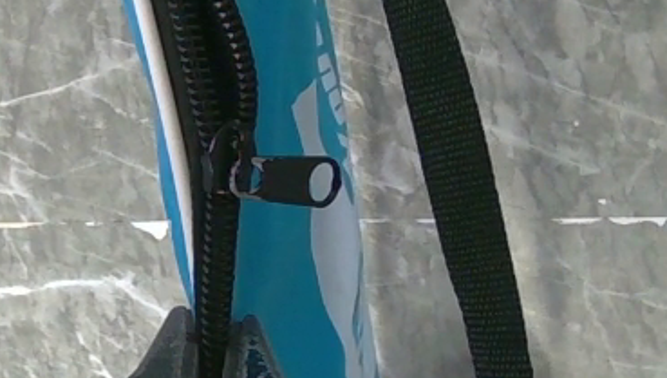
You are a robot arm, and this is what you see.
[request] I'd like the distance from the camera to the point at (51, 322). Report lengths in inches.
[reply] roughly 17.4in
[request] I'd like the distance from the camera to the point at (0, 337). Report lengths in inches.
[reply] roughly 17.8in
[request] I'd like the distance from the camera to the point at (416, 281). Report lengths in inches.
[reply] roughly 15.1in
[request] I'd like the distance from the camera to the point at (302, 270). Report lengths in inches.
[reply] roughly 6.7in
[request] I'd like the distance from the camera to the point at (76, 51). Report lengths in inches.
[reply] roughly 16.4in
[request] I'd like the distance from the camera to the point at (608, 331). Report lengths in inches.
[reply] roughly 14.3in
